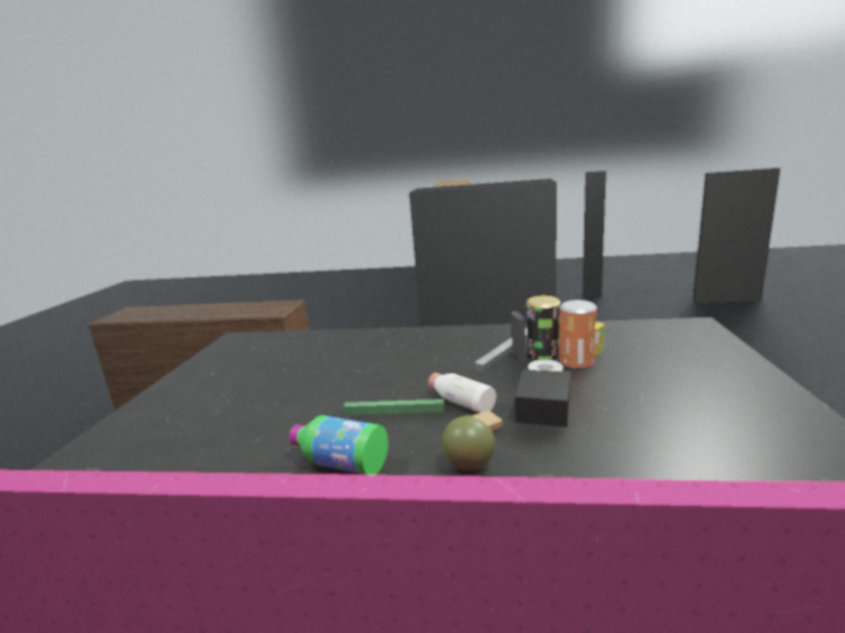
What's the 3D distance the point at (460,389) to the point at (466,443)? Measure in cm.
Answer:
19.2cm
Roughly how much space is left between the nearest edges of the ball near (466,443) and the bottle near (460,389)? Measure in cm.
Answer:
9.2cm
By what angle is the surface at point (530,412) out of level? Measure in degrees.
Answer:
90 deg
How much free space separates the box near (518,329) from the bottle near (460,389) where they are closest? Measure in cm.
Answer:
18.0cm
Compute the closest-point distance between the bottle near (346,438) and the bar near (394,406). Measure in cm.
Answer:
9.9cm
